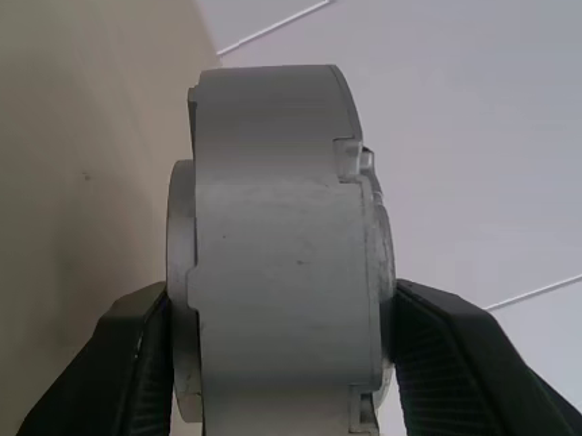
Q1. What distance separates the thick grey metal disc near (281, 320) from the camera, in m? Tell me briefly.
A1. The thick grey metal disc near (281, 320) sits about 0.082 m away.

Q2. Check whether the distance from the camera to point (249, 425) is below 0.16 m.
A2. Yes

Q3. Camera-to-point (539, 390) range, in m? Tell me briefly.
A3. Roughly 0.068 m.

